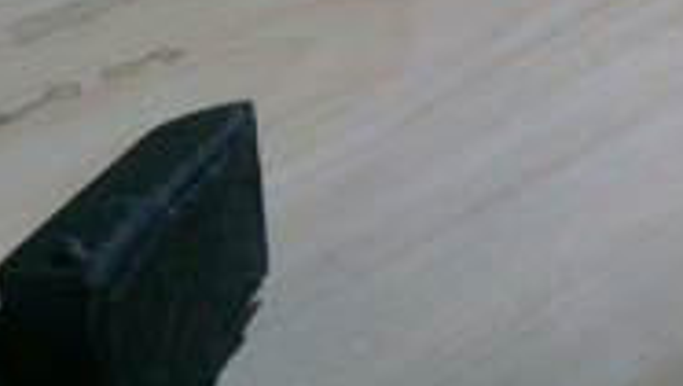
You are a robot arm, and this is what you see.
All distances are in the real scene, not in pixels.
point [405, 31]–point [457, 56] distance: 1.5 cm.
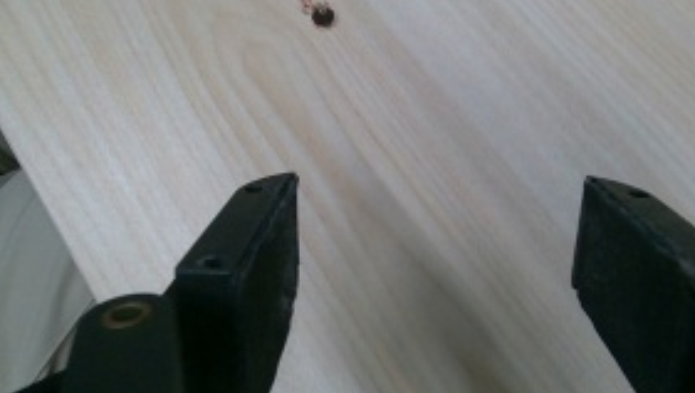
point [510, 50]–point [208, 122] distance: 8.6 cm.
